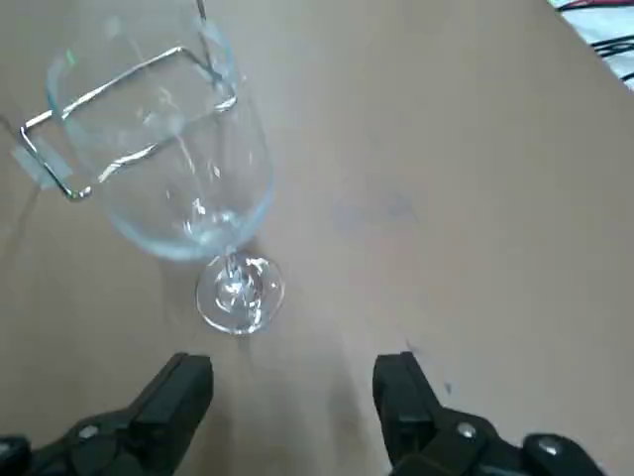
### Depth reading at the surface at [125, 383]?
26.6cm

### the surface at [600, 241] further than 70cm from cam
no

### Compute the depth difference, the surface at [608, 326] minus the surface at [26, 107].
-10.6cm

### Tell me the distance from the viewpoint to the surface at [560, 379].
26.8cm

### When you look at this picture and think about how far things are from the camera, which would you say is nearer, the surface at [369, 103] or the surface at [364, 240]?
the surface at [364, 240]

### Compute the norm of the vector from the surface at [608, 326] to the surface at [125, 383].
35.7cm

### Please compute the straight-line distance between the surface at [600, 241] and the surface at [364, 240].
20.2cm

